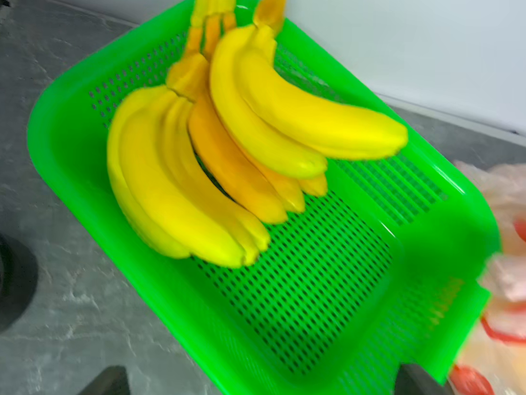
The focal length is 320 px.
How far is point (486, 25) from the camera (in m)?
0.359
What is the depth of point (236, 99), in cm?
28.7
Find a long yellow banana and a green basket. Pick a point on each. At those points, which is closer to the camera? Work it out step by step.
Long yellow banana: pixel (166, 205), depth ~ 25.4 cm
Green basket: pixel (361, 295), depth ~ 34.4 cm
Depths: 25.4 < 34.4
Closer to the camera: long yellow banana
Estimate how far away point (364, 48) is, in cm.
41.2
